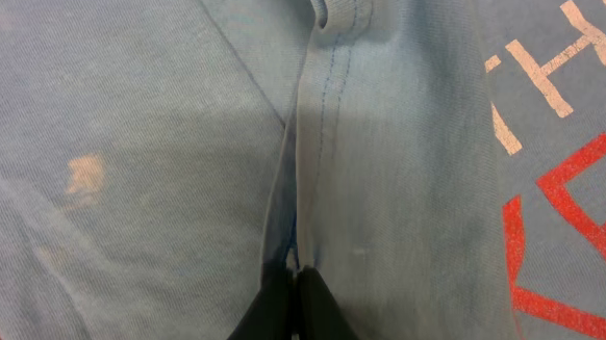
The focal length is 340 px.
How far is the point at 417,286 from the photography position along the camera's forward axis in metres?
0.11

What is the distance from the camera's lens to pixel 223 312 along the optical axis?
0.11 metres

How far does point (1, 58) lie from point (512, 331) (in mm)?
200

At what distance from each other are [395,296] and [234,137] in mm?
75

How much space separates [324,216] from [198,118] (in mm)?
55

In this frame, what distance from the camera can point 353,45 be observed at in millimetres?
116

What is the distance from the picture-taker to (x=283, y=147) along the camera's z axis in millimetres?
115

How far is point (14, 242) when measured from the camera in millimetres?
110

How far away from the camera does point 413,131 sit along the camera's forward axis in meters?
0.12

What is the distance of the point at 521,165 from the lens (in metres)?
0.12

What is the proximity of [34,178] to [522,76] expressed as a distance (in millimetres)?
175

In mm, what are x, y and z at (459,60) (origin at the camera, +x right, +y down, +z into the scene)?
(52, -36, 112)

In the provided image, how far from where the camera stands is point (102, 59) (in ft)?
0.39

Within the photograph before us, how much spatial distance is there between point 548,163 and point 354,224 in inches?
2.80

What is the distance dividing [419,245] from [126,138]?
4.18 inches

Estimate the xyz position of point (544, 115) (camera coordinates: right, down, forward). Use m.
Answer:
(0.085, -0.019, 0.120)

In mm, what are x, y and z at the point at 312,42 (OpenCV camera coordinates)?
(3, -44, 116)

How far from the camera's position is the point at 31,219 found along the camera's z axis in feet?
0.37
